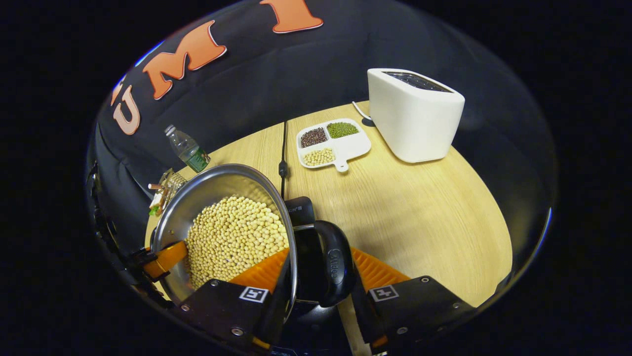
(1) nearer the camera? the spot at (287, 81) or the spot at (401, 246)
Solution: the spot at (401, 246)
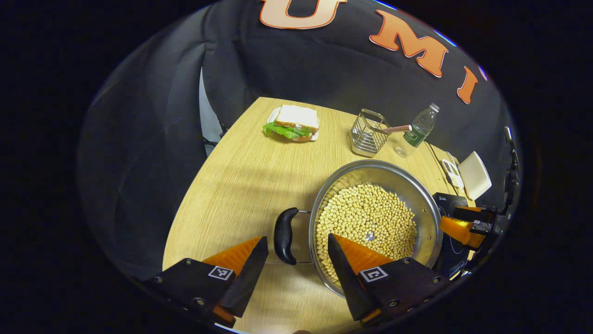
(2) nearer the camera? the spot at (319, 142) or the spot at (349, 105)
Solution: the spot at (319, 142)
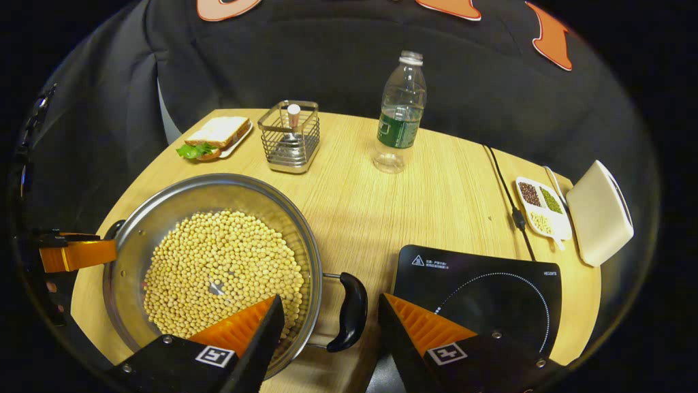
(3) nearer the camera? the spot at (164, 144) or the spot at (184, 161)
Solution: the spot at (184, 161)
